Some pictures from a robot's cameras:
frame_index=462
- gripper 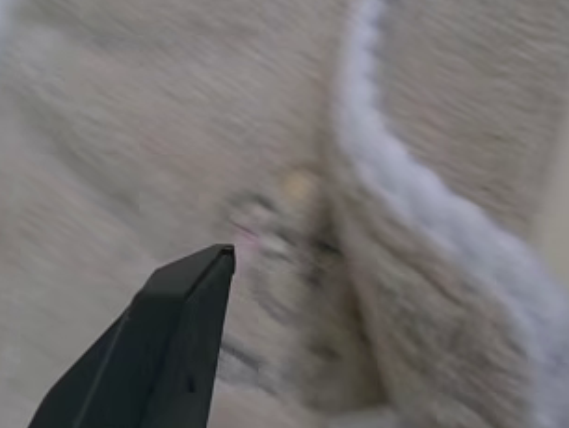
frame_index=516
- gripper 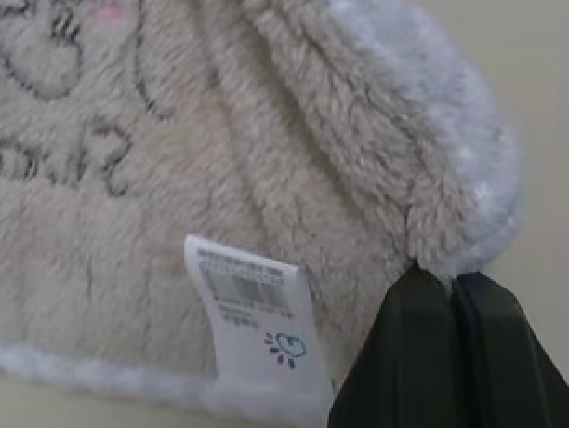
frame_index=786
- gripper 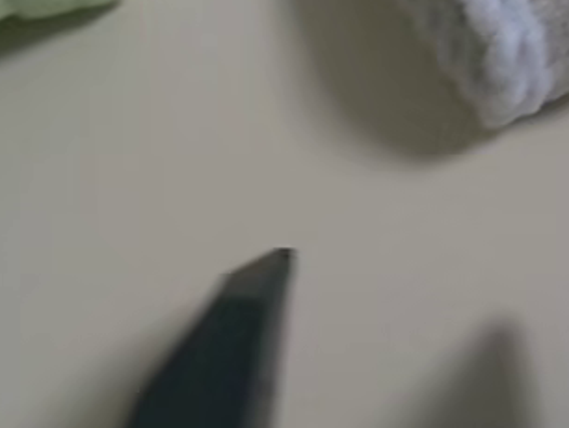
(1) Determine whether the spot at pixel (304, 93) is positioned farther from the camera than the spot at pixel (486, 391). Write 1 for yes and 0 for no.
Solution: 1
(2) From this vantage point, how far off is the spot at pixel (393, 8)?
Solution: 16.6 cm.
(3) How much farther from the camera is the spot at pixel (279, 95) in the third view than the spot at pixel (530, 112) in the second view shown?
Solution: 2.2 cm.
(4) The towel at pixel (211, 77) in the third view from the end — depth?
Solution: 20.6 cm.
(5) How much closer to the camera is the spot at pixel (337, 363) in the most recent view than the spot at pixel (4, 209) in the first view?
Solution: 8.4 cm.
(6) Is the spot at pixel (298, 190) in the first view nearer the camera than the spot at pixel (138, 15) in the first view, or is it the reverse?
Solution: The spot at pixel (298, 190) in the first view.
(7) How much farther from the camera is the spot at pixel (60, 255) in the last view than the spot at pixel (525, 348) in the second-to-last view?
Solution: 6.1 cm.
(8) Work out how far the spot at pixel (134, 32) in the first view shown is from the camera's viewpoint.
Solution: 22.1 cm.
